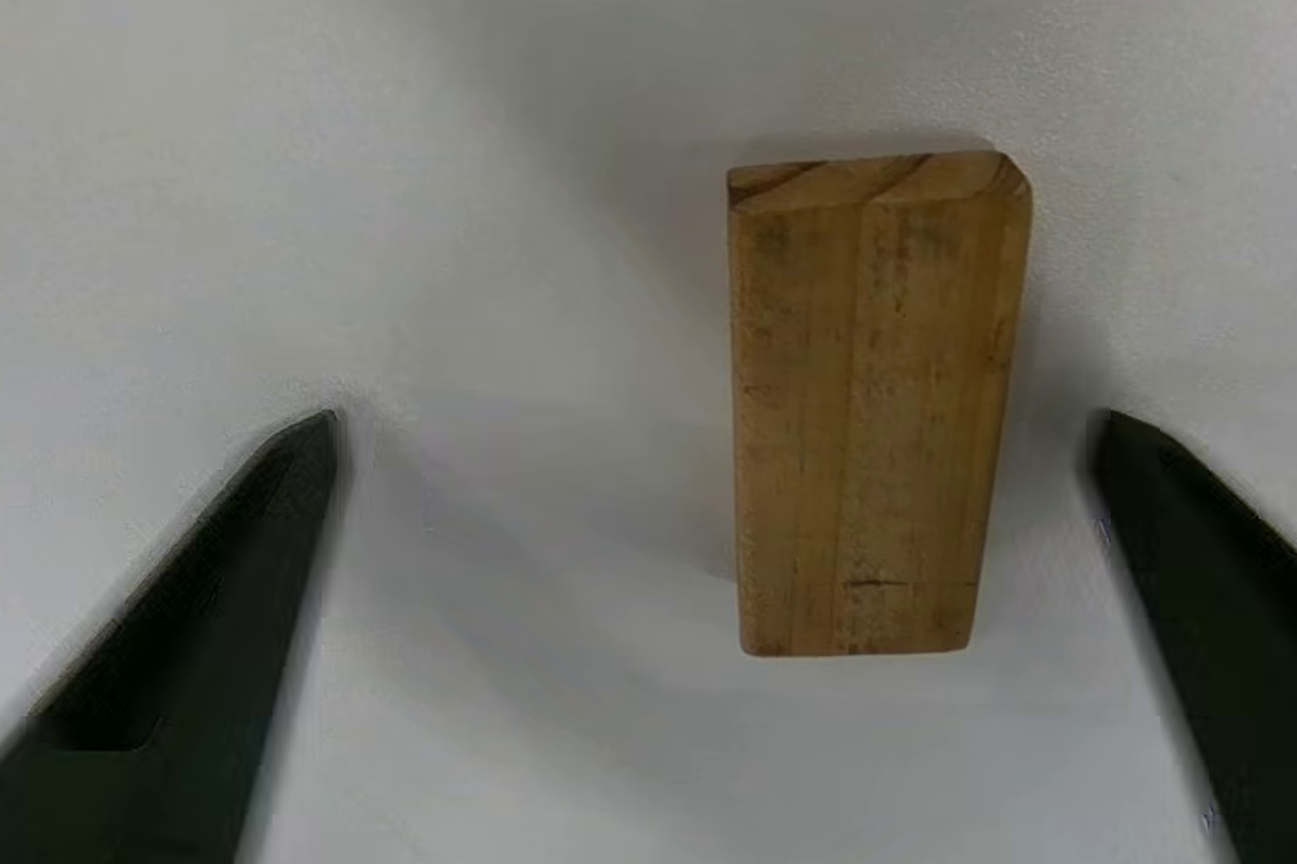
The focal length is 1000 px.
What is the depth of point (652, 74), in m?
0.103
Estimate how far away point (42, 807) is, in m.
0.074
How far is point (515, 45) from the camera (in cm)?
10.2
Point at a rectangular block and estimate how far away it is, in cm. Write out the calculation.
Pixel: (874, 241)
Opposite edges: (735, 408), (1002, 401)
Span in pixels = sqrt((1002 - 735)^2 + (408 - 401)^2) = 267 px
True span: about 2.8 cm
Depth = focal length * true span / span in pixels = 1000 * 2.8 / 267 = 10.5 cm
